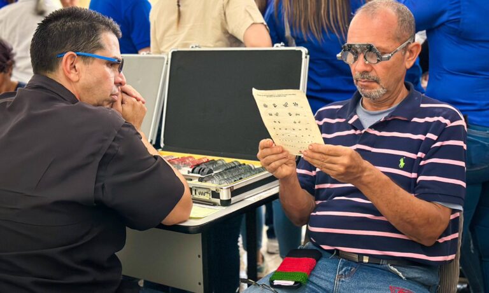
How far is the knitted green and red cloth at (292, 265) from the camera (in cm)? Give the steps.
Endpoints: (310, 248), (282, 287)
Actual span ≈ 16.1 cm
Apparent span = √((310 - 282)² + (287 - 248)²) = 48 px
Focal length ≈ 540 px
Distance = focal length · actual span / apparent span = 540 · 16.1 / 48 = 181.1 cm
